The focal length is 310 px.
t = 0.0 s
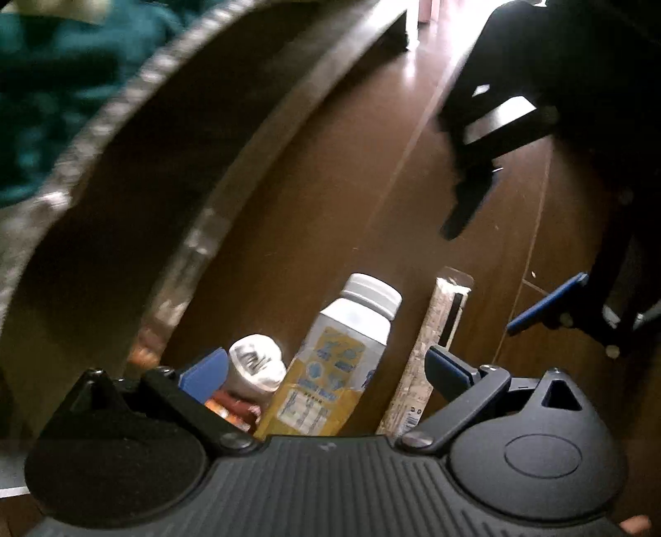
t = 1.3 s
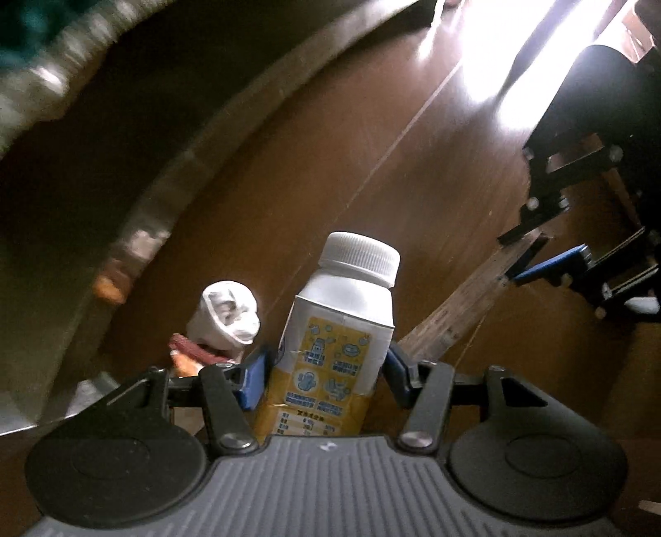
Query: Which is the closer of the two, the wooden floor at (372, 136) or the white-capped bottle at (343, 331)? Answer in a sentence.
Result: The white-capped bottle is the nearer one.
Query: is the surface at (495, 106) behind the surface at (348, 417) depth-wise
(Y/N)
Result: Y
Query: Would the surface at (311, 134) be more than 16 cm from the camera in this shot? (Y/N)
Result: Y
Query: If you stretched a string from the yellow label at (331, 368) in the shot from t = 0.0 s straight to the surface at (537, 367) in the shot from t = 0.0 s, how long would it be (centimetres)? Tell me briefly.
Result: Roughly 19.1 cm.
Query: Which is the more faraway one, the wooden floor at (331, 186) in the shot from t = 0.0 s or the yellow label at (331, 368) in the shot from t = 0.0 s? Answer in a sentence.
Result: The wooden floor is further away.
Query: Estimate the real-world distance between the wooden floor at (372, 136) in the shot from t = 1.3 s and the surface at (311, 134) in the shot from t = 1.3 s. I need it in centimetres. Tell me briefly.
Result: Roughly 5.3 cm.
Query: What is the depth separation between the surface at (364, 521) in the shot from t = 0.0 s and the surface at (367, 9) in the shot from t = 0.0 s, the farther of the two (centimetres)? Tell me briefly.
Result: Looks like 16.6 cm.
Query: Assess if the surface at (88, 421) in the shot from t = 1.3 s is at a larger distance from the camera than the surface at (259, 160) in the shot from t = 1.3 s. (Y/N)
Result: N
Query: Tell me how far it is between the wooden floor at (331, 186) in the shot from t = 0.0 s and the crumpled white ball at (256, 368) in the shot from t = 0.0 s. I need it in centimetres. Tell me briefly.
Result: About 16.8 cm.
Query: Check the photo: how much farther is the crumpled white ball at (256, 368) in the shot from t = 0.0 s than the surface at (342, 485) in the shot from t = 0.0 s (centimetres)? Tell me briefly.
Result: 16.7 cm.
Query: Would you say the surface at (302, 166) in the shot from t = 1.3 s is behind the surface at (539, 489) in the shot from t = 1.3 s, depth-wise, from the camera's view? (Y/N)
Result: Y
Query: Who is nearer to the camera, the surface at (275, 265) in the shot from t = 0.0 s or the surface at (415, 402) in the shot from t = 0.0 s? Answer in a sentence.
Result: The surface at (415, 402) in the shot from t = 0.0 s is in front.
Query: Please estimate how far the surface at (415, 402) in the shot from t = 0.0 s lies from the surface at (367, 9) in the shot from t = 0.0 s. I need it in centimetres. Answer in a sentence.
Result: They're about 34.3 cm apart.
